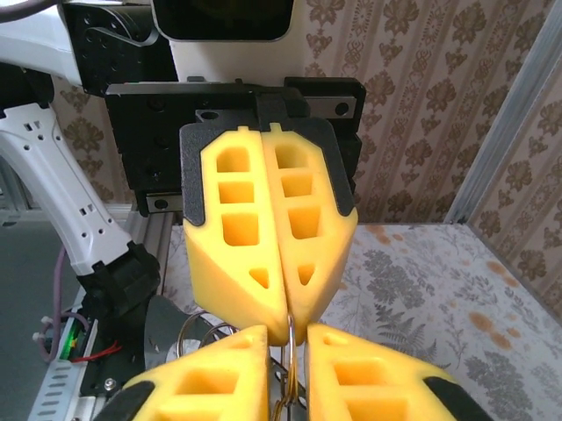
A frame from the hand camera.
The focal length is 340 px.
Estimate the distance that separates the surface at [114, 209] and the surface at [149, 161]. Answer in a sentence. The surface at [114, 209] and the surface at [149, 161] are 0.667 m apart.
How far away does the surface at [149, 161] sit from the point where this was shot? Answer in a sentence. From where the picture was taken, the surface at [149, 161] is about 0.134 m away.
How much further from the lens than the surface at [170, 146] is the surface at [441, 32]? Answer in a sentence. The distance from the camera to the surface at [441, 32] minus the distance to the surface at [170, 146] comes out to 0.506 m.
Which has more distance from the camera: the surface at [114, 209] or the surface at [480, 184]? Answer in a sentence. Of the surface at [480, 184] and the surface at [114, 209], the more remote from the camera is the surface at [480, 184].
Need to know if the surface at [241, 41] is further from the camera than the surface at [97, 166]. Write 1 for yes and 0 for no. 0
